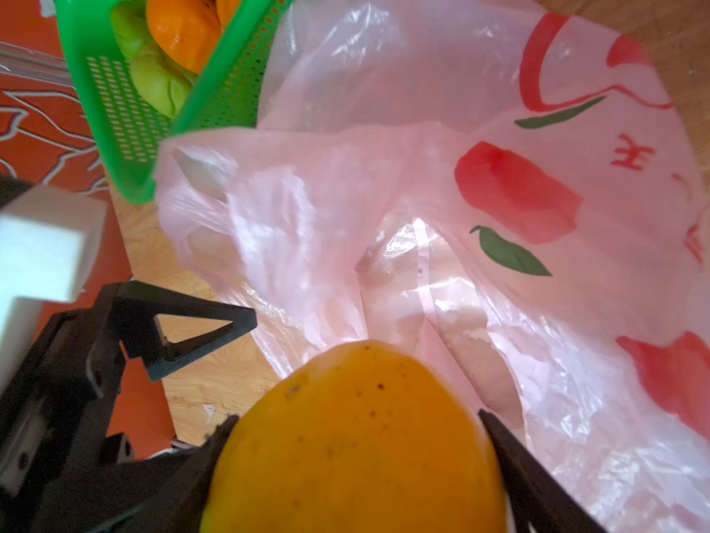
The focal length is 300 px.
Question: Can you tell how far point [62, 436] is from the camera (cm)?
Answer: About 13.9 cm

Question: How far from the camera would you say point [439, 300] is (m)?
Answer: About 0.239 m

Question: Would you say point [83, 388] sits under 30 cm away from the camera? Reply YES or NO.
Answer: YES

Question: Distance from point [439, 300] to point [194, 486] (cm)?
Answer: About 20.0 cm

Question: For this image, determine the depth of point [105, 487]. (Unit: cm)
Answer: About 10.5 cm

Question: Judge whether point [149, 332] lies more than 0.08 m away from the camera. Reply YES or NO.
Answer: YES

